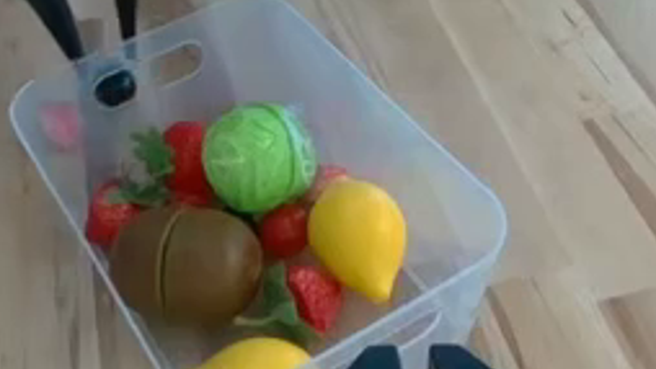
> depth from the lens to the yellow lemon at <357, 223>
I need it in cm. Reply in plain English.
It's about 32.9 cm away.
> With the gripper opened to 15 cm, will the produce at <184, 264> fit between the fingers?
Yes
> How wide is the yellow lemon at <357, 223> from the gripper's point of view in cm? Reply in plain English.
Best guess: 4.0 cm.
